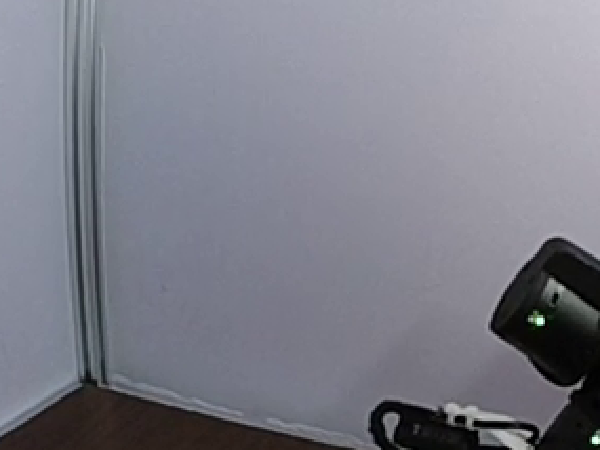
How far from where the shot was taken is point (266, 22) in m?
0.72

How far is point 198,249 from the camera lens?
0.80 m

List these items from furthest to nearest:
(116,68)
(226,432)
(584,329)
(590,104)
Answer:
(116,68)
(226,432)
(590,104)
(584,329)

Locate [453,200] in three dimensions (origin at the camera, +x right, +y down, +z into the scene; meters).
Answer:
(0.150, -0.025, 0.686)

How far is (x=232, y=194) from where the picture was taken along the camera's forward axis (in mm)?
771

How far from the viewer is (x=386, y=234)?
71.7cm

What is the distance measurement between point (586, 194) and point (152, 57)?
483 millimetres

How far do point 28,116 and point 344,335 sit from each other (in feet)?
1.39

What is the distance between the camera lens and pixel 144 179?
0.81 m

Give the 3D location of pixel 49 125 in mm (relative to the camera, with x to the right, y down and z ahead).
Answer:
(-288, -120, 781)

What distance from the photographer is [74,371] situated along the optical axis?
2.834ft

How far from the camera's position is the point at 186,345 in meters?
0.83

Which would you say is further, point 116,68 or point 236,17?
point 116,68

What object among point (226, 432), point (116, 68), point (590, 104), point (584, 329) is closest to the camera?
point (584, 329)

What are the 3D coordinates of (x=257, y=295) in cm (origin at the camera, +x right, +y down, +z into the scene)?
(-4.7, 7.8, 78.3)

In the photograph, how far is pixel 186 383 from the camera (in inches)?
33.17

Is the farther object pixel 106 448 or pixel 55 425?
pixel 55 425

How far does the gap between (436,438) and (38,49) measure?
599 mm

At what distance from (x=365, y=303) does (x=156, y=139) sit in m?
0.30

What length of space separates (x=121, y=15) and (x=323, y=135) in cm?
28.0

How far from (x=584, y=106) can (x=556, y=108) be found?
0.086ft

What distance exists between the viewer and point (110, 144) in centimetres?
81.7

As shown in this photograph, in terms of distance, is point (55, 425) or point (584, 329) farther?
point (55, 425)
